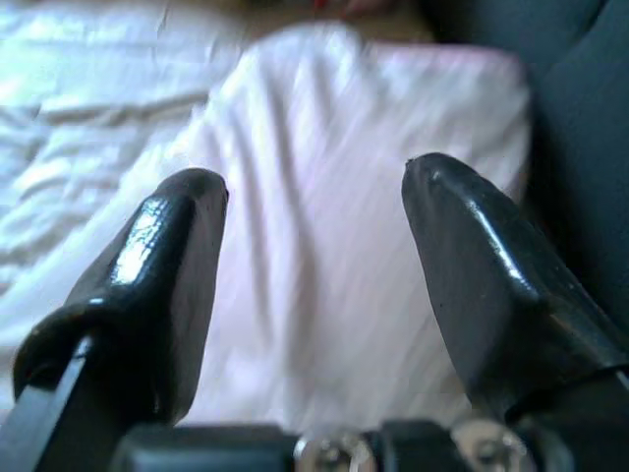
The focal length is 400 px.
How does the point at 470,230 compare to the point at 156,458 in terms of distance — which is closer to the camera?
the point at 156,458

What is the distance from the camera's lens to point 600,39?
14.48 inches

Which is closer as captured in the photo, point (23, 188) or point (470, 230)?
point (470, 230)

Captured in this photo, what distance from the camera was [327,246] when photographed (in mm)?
278

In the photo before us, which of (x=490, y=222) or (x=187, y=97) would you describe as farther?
(x=187, y=97)

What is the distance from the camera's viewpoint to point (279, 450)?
45 mm

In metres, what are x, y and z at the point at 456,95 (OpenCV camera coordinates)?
(0.139, -0.133, 0.382)

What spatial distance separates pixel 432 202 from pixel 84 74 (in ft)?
2.33

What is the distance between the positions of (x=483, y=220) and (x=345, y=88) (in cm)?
36.4

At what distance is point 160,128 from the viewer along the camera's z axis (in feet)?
1.82

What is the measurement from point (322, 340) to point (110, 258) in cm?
18.5

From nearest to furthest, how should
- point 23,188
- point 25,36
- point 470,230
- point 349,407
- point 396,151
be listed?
point 470,230 < point 349,407 < point 396,151 < point 23,188 < point 25,36

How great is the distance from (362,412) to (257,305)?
91 mm

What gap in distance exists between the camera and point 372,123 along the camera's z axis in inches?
14.36

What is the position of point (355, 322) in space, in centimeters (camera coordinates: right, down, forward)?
(2.5, 5.5, 24.1)

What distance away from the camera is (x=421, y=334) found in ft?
0.77

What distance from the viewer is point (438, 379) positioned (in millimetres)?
221

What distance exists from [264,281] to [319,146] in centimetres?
14.4

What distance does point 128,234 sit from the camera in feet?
0.21

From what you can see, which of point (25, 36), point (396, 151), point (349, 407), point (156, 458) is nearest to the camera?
point (156, 458)

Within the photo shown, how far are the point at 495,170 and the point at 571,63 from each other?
0.620 feet

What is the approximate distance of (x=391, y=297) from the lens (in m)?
0.25

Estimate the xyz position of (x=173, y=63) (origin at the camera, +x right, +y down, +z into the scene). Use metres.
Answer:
(-0.228, -0.273, 0.633)
